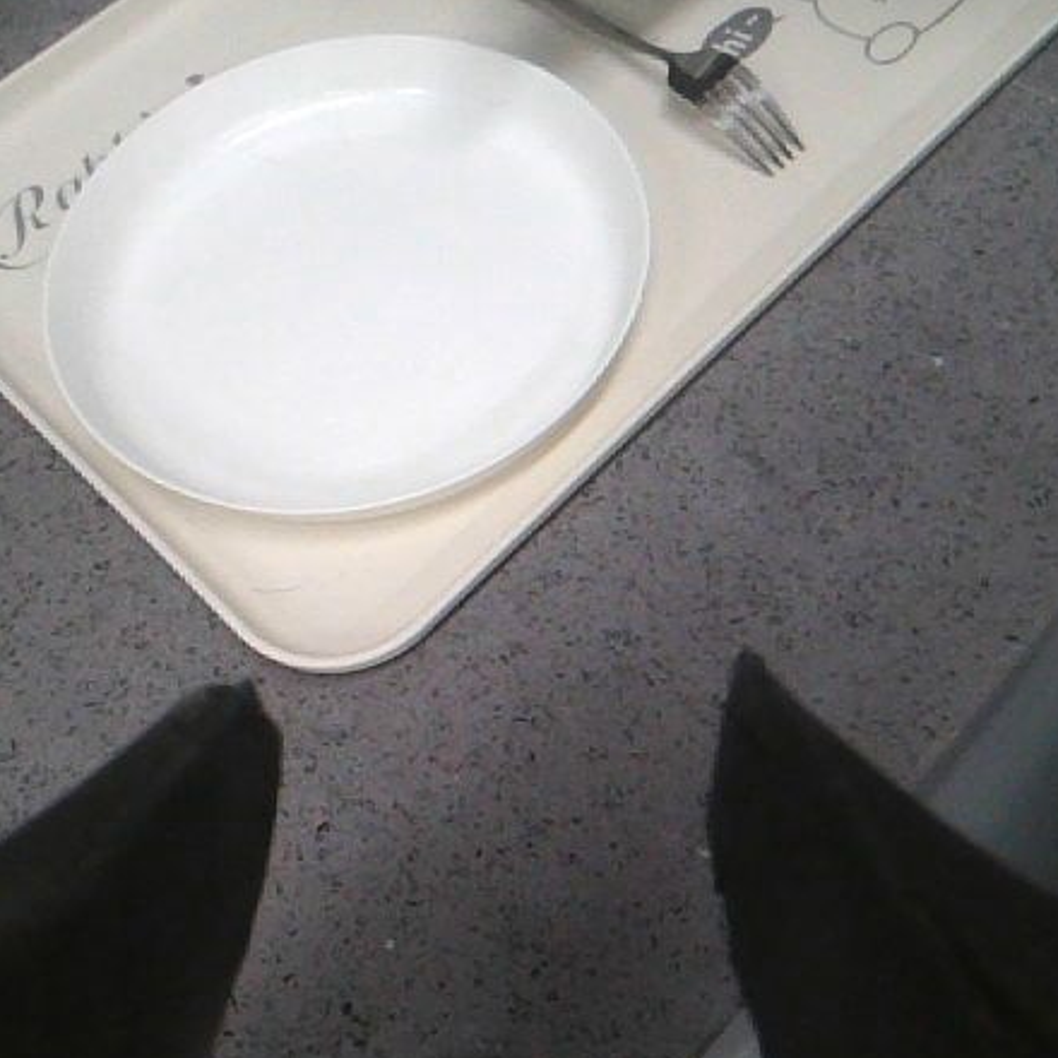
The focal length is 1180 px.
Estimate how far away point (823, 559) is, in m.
0.31
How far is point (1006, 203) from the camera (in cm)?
35.9
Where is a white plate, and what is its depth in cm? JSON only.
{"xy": [345, 277], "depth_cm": 37.1}
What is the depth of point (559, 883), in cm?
27.8
